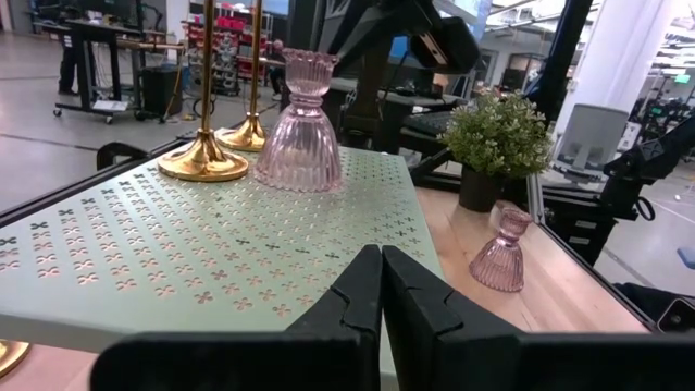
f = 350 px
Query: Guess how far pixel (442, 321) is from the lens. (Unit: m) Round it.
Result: Around 0.06 metres.
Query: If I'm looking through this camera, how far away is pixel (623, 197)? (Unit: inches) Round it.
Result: 26 inches, roughly.
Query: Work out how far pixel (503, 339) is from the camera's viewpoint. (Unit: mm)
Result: About 38 millimetres.
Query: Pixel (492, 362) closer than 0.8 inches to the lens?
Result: No.
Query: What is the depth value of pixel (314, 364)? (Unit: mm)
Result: About 36 millimetres.
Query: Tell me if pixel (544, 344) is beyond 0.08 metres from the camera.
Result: No.
